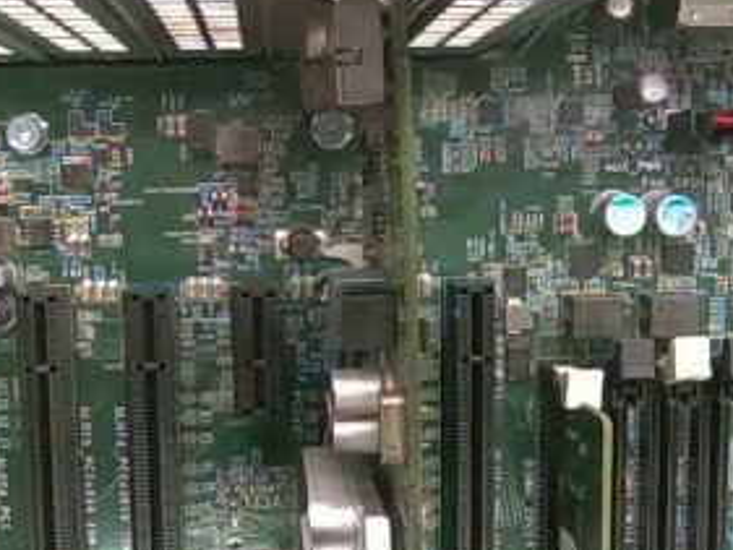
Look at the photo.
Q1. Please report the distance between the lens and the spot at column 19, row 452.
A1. approx. 0.198 m

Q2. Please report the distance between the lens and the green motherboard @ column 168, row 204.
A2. approx. 0.197 m

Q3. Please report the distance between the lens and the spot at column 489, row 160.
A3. approx. 0.202 m

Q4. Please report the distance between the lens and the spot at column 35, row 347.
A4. approx. 0.193 m

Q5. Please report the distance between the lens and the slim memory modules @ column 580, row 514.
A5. approx. 0.191 m

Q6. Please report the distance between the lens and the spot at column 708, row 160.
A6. approx. 0.206 m

